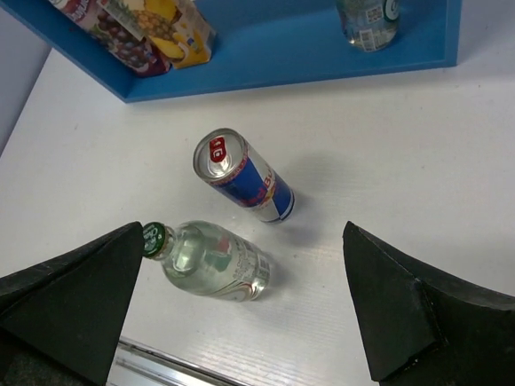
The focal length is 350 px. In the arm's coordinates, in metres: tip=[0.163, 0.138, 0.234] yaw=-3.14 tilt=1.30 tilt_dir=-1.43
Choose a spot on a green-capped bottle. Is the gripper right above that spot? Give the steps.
Green-capped bottle: pixel (206, 260)
Where the gripper would land: (353, 291)
Gap right in the image: about -0.091 m
Gap up in the image: about 0.015 m
Image right, in the arm's axes = (cos(yaw), sin(yaw)) = (cos(-3.14), sin(-3.14)) = (-1.000, -0.002)
Image up, in the arm's axes = (-sin(yaw), cos(yaw)) = (0.002, -1.000)
Move = gap right * image right + gap up * image up = -0.091 * (-1.000, -0.002) + 0.015 * (0.002, -1.000) = (0.091, -0.015) m
New position = tip + move = (0.163, 0.138) + (0.091, -0.015) = (0.254, 0.123) m
Length of the move = sqrt(0.091^2 + (-0.015)^2) = 0.092 m
Lined up (within 0.02 m)? 0.092 >= 0.02, so no
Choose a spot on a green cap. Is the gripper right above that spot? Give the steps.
Green cap: pixel (154, 231)
Where the gripper would land: (353, 291)
Gap right in the image: about -0.107 m
Gap up in the image: about 0.030 m
Image right, in the arm's axes = (cos(yaw), sin(yaw)) = (cos(-3.14), sin(-3.14)) = (-1.000, -0.002)
Image up, in the arm's axes = (-sin(yaw), cos(yaw)) = (0.002, -1.000)
Move = gap right * image right + gap up * image up = -0.107 * (-1.000, -0.002) + 0.030 * (0.002, -1.000) = (0.107, -0.030) m
New position = tip + move = (0.163, 0.138) + (0.107, -0.030) = (0.270, 0.108) m
Length of the move = sqrt(0.107^2 + (-0.030)^2) = 0.111 m
Lined up (within 0.02 m)? 0.111 >= 0.02, so no
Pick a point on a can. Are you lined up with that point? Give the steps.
Can: pixel (227, 162)
Where the gripper would land: (353, 291)
Gap right in the image: about -0.070 m
Gap up in the image: about 0.096 m
Image right, in the arm's axes = (cos(yaw), sin(yaw)) = (cos(-3.14), sin(-3.14)) = (-1.000, -0.002)
Image up, in the arm's axes = (-sin(yaw), cos(yaw)) = (0.002, -1.000)
Move = gap right * image right + gap up * image up = -0.070 * (-1.000, -0.002) + 0.096 * (0.002, -1.000) = (0.070, -0.096) m
New position = tip + move = (0.163, 0.138) + (0.070, -0.096) = (0.233, 0.042) m
Length of the move = sqrt(0.070^2 + (-0.096)^2) = 0.119 m
Lined up (within 0.02 m)? 0.119 >= 0.02, so no
